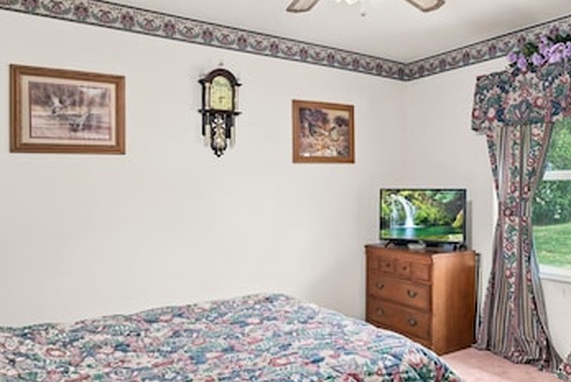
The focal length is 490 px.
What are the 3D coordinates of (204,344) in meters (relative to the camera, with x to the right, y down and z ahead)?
(-0.35, 0.70, 2.29)

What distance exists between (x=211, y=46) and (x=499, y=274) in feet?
9.35

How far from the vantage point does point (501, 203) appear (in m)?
3.63

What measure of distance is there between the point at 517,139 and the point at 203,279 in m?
2.61

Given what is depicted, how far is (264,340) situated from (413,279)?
1935 mm

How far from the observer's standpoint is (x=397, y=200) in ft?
13.7

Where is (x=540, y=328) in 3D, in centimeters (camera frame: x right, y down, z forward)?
(191, 103, 340)

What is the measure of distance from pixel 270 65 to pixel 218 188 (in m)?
1.10

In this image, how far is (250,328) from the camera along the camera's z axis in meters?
2.48

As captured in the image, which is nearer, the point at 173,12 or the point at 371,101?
the point at 173,12

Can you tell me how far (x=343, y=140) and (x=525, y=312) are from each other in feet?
6.82

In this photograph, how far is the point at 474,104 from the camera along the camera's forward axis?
3.82 m

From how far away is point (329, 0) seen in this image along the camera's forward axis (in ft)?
10.3

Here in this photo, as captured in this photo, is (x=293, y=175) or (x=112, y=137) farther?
(x=293, y=175)

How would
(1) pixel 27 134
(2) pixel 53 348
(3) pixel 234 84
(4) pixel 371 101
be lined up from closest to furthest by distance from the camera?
1. (2) pixel 53 348
2. (1) pixel 27 134
3. (3) pixel 234 84
4. (4) pixel 371 101

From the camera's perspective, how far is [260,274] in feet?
13.1

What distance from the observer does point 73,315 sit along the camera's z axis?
11.0 ft

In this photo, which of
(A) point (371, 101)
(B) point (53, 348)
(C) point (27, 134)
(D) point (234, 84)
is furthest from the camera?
(A) point (371, 101)

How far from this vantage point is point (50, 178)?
331 centimetres

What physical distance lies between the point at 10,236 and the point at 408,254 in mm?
2758

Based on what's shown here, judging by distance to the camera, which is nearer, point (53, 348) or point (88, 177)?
point (53, 348)

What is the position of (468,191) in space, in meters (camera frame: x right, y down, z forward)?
(1.59, 0.01, 4.02)

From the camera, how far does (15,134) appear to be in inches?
126
